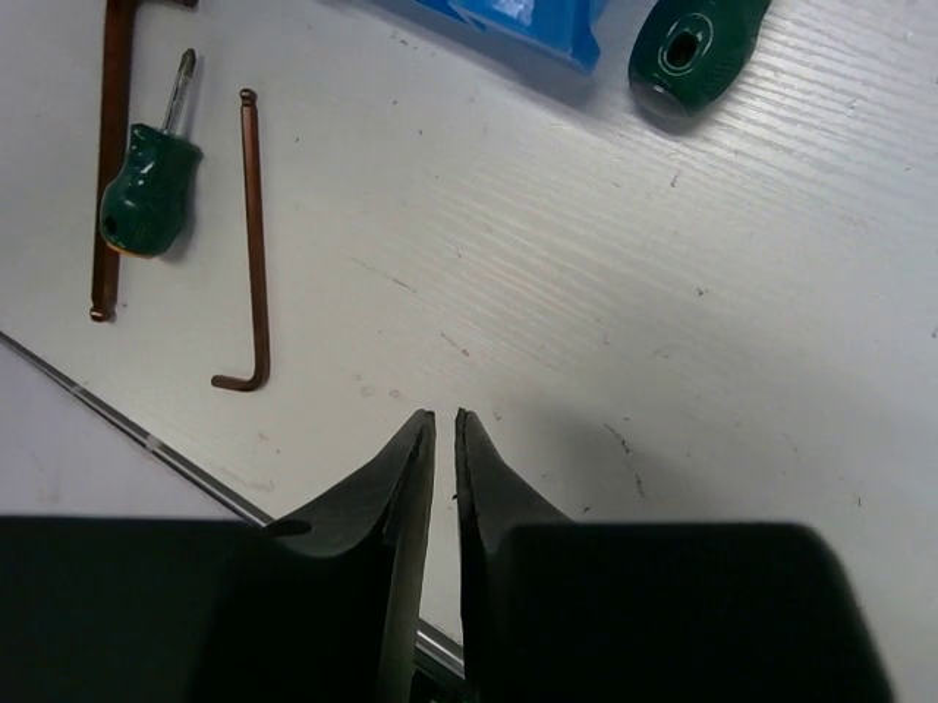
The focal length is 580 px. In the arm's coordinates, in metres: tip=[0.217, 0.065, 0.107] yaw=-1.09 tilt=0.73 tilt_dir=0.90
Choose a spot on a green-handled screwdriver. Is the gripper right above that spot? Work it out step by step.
Green-handled screwdriver: at (695, 44)
Where the gripper would land: (536, 350)
Gap right in the image ~ 0.052 m
Gap up in the image ~ 0.102 m
Image right, in the arm's axes = (cos(yaw), sin(yaw)) = (cos(-1.09), sin(-1.09)) = (0.462, -0.887)
Image up, in the arm's axes = (-sin(yaw), cos(yaw)) = (0.887, 0.462)
Move = gap right * image right + gap up * image up = 0.052 * (0.462, -0.887) + 0.102 * (0.887, 0.462) = (0.114, 0.001) m
Target = tip + move = (0.217, 0.065) + (0.114, 0.001) = (0.331, 0.066) m
Length of the move = sqrt(0.114**2 + 0.001**2) = 0.114 m
Lined up (within 0.02 m)? 0.114 >= 0.02, so no
